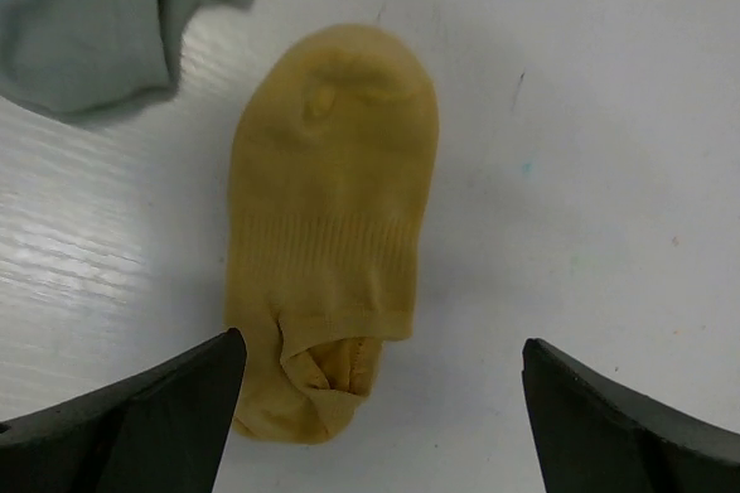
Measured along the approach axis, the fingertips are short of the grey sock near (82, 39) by 5.9 centimeters.
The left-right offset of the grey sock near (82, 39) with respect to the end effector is 8.5 centimeters to the left.
